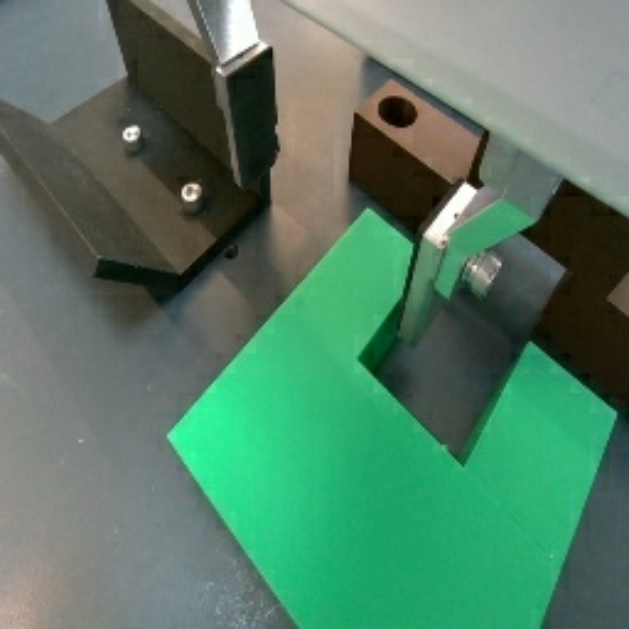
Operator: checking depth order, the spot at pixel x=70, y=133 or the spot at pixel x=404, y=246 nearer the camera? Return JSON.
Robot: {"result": "spot at pixel x=404, y=246"}
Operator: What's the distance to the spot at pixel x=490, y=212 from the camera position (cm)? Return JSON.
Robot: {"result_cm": 9.7}
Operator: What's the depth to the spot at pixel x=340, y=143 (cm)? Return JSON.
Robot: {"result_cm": 22.0}
